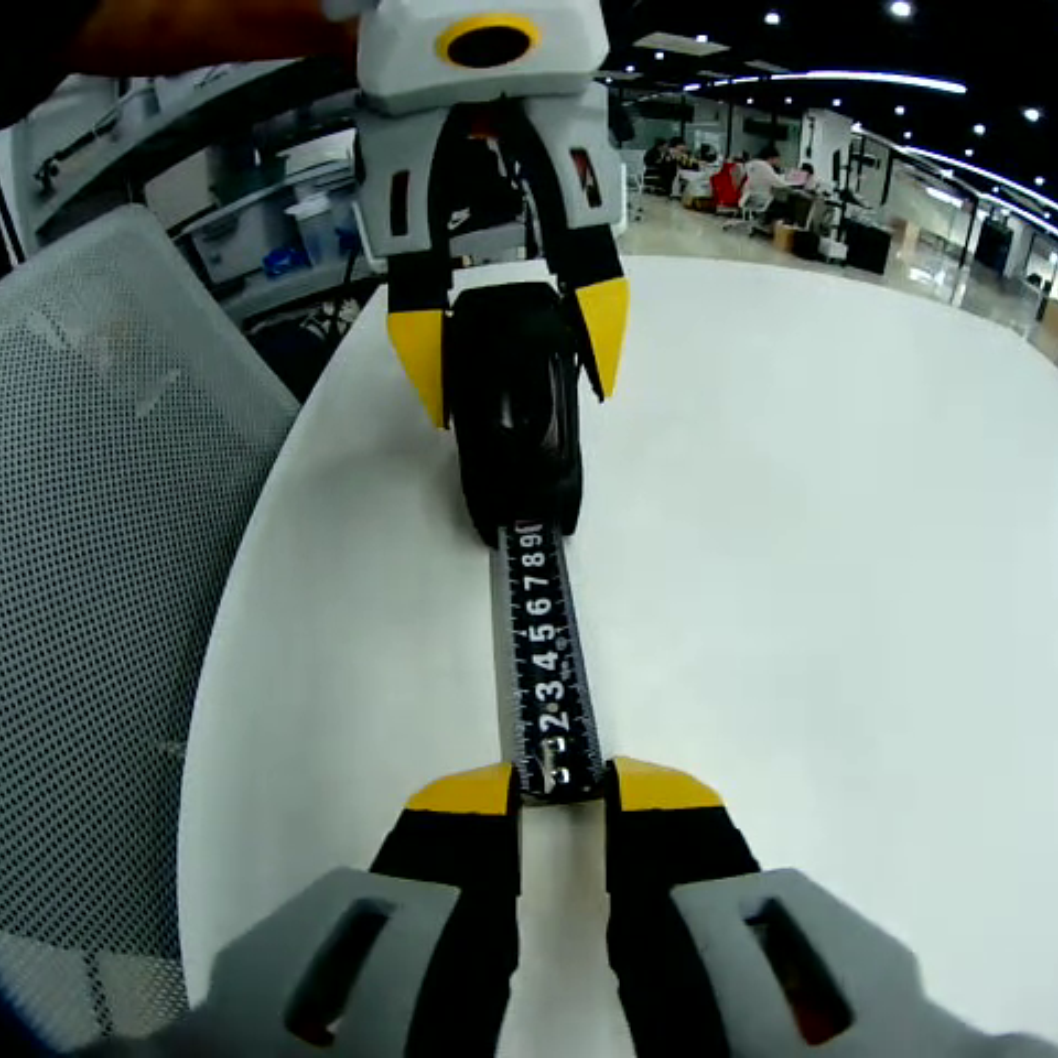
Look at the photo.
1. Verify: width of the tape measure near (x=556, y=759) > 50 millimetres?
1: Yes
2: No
2
